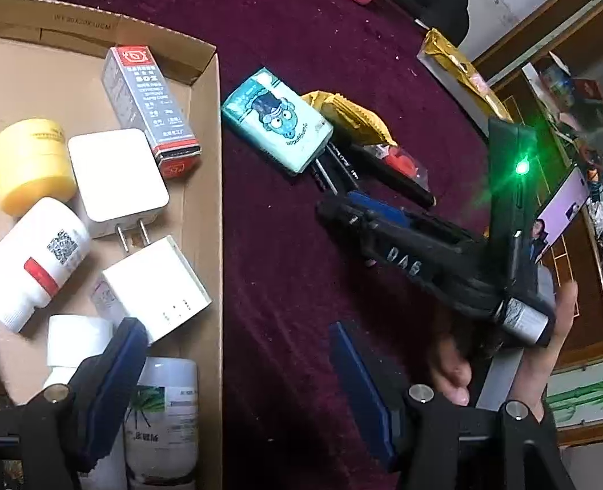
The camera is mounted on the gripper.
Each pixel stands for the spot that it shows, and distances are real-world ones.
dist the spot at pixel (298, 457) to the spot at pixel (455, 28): 71.3 in.
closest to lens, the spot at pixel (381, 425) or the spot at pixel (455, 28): The spot at pixel (381, 425).
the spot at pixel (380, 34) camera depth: 19.3 in.
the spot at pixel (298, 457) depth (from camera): 7.6 in.
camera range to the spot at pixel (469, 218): 16.9 in.
